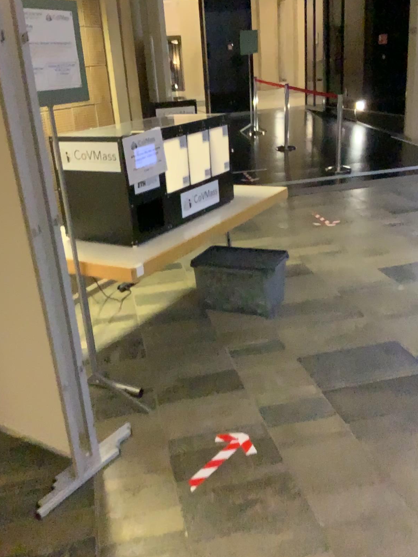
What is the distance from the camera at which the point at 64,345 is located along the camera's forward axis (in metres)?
2.15

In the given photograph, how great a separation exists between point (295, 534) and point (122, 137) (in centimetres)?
184

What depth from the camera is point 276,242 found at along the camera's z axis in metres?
4.97

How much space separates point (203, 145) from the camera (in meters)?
3.19

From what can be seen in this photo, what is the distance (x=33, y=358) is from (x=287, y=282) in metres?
2.32

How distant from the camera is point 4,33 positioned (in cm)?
177

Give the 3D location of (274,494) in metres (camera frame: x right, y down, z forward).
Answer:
(0.25, 0.81, 2.10)

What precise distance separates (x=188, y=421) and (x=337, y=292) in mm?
1682

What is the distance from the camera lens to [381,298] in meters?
3.70

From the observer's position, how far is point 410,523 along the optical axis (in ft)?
6.28

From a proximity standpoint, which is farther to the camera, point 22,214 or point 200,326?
point 200,326

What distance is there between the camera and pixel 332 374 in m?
2.88

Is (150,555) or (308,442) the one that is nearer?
(150,555)

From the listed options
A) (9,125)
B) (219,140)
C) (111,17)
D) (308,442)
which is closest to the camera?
(9,125)

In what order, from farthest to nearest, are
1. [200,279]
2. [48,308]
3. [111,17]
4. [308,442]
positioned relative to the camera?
1. [111,17]
2. [200,279]
3. [308,442]
4. [48,308]

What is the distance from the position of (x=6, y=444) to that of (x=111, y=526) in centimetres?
75

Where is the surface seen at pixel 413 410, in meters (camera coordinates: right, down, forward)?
(0.92, 0.60, 2.52)

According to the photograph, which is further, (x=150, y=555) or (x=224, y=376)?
(x=224, y=376)

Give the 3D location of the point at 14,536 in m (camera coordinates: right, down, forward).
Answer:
(-0.69, 0.92, 2.00)

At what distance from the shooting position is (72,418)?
220 centimetres

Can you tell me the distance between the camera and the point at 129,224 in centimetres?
276

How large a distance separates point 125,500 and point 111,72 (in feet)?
10.2

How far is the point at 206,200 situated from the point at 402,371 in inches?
56.2
